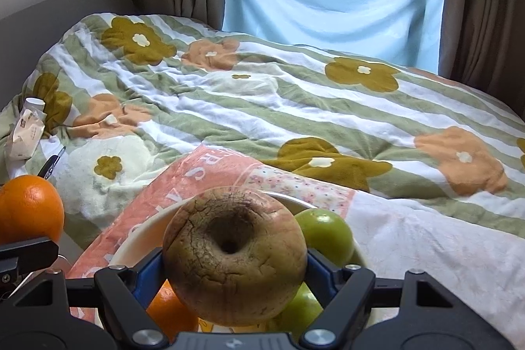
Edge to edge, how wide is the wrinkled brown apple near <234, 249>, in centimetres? Measured across, the wrinkled brown apple near <234, 249> comes to 5.9 cm.
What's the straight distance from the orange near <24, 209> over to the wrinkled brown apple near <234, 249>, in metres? A string stretched from the orange near <24, 209> to the wrinkled brown apple near <234, 249> would measure 0.111 m.
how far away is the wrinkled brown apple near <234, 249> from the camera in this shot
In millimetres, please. Measured from the camera, the wrinkled brown apple near <234, 249> is 113 mm away.
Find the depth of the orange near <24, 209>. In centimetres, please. The orange near <24, 209> has a depth from the camera of 12.5 cm.
